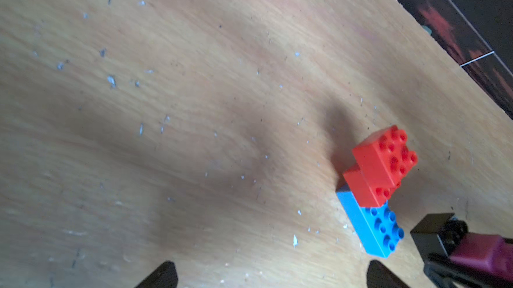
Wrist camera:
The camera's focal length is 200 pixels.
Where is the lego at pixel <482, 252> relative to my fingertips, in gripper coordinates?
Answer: right by 14.4 cm / down by 2.2 cm / forward by 2.7 cm
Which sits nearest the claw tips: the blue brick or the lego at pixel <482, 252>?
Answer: blue brick
